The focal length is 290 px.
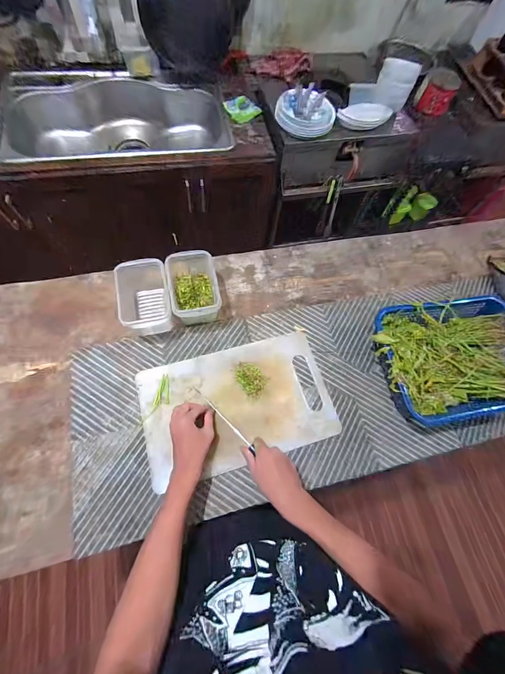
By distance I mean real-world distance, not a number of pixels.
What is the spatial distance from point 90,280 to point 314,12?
4.802ft

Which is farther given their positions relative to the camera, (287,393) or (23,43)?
(23,43)

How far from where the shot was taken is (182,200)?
46.20 inches

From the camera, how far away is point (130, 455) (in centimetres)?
57.1

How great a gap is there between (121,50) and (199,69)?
308 millimetres

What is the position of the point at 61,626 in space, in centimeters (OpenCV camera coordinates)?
(-29.8, 45.1, 44.7)

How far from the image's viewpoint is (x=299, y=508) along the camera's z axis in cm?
47.7

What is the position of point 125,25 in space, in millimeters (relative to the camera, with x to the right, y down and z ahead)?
(-480, -1176, 1084)

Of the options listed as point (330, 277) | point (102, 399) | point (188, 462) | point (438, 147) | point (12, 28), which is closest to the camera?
point (188, 462)

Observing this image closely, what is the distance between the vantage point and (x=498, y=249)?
2.963 feet

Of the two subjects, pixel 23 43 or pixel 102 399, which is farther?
pixel 23 43

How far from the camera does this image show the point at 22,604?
44.3cm

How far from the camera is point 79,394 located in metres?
0.610

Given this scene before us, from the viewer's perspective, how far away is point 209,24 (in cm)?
112.5

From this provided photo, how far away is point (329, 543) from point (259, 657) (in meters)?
0.180

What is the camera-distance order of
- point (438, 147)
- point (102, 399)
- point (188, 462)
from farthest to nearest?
1. point (438, 147)
2. point (102, 399)
3. point (188, 462)

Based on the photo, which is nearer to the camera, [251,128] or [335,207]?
[251,128]

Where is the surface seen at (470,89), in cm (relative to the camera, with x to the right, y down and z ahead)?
(101.8, -115.3, 133.7)

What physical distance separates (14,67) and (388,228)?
5.909ft

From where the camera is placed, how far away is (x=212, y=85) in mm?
1280

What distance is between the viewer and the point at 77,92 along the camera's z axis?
3.828 feet

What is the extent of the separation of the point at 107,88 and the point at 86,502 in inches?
59.94

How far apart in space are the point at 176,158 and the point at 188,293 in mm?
727
